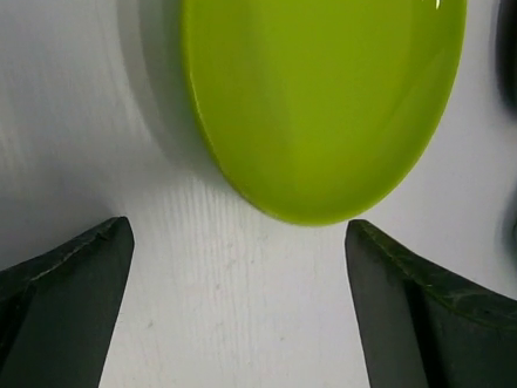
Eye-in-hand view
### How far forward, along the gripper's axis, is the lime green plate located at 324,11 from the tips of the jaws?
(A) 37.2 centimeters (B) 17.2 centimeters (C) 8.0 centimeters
(C) 8.0 centimeters

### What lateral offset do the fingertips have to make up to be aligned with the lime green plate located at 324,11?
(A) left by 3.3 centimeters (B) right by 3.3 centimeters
(B) right by 3.3 centimeters

